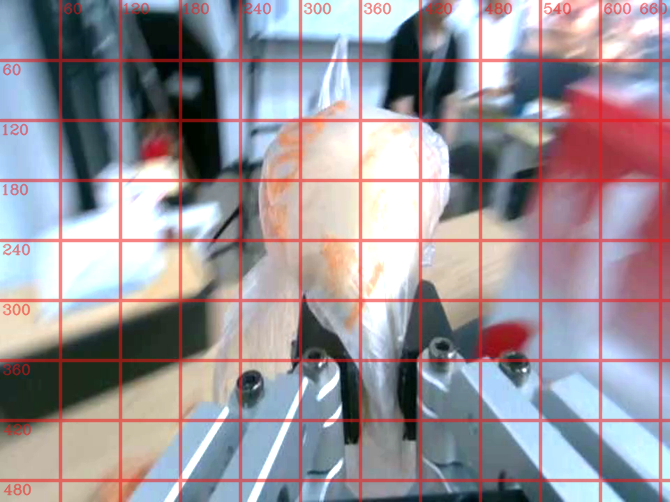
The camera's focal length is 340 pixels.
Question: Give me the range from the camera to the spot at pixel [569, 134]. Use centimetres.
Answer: 29.4cm.

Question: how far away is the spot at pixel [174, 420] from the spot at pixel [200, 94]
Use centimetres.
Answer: 209.8cm.

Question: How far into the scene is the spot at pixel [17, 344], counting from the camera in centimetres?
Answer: 35.5cm.

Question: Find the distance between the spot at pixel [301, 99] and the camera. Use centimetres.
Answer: 267.5cm.

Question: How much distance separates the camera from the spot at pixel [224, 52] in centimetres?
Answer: 211.9cm.

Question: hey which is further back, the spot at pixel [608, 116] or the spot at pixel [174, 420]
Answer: The spot at pixel [174, 420].

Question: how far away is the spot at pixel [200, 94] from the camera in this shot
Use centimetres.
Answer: 217.4cm.

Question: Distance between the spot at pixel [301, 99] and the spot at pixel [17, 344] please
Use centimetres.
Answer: 252.2cm.

